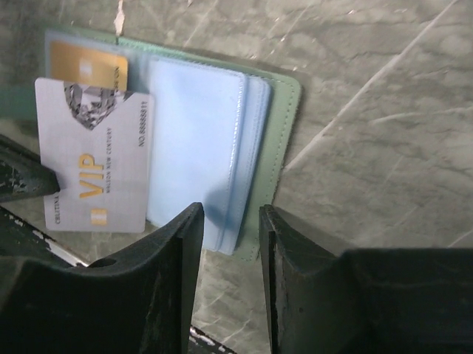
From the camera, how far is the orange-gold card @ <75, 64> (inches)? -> 6.3in
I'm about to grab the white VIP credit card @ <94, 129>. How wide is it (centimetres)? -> 5.4cm
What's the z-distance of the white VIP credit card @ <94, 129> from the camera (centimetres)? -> 14.9cm
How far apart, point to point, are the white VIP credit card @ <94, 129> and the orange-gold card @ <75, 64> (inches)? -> 1.7in
